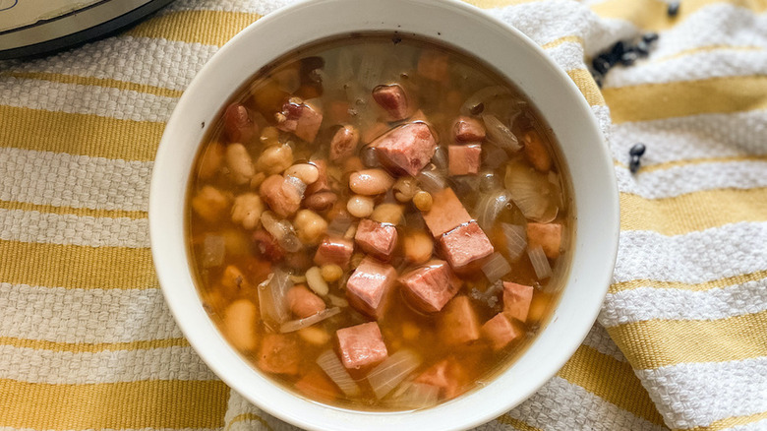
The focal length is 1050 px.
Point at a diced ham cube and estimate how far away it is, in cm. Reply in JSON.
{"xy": [371, 286], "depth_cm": 34.2}
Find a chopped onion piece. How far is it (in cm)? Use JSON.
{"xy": [308, 320], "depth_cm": 34.6}
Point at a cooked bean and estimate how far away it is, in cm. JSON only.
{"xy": [241, 325], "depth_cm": 34.7}
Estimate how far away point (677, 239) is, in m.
0.404
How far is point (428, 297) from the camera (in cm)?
34.2
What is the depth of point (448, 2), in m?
0.343
